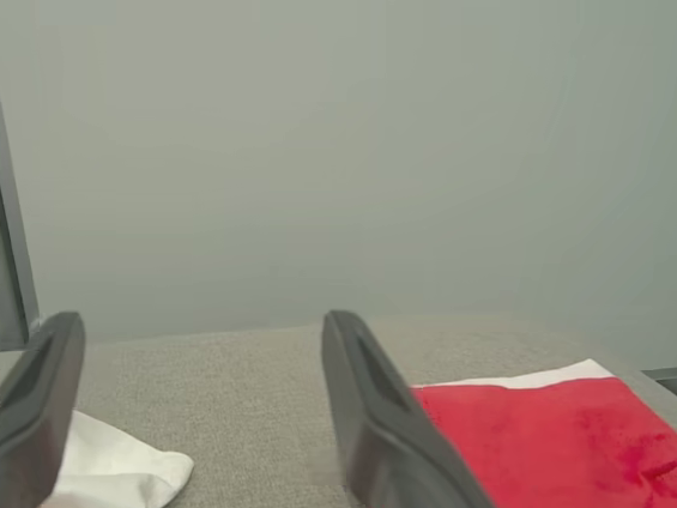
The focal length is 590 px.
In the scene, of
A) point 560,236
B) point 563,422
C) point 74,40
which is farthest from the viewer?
point 560,236

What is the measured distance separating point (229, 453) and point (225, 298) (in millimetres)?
467

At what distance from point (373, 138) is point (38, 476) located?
0.677 m

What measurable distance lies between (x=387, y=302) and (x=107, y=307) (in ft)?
1.198

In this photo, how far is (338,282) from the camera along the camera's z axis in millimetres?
785

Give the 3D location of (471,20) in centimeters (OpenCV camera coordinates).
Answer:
(13.9, -25.4, 70.8)

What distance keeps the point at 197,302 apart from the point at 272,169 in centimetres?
19.4

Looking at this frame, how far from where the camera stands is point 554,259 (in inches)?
33.79

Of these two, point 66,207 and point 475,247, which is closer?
point 66,207

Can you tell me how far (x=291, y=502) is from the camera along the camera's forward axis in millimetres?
265

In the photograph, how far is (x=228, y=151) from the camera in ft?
2.231

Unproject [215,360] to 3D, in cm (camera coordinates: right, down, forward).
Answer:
(-8.3, 7.2, 39.2)

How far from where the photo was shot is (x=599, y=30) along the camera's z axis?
75.4 centimetres

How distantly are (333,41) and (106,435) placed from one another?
1.713 feet

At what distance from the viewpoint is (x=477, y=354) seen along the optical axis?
42.4 cm

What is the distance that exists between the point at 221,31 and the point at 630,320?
27.02 inches

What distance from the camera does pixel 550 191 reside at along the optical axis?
2.675ft

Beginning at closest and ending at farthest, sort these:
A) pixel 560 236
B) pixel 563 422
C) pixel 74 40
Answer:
pixel 563 422, pixel 74 40, pixel 560 236

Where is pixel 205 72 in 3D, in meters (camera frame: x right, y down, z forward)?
(-0.145, -0.199, 0.642)

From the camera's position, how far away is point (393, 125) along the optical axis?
28.58 inches

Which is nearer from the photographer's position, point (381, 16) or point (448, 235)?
point (381, 16)

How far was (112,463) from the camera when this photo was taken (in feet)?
0.870

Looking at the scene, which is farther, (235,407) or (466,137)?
(466,137)
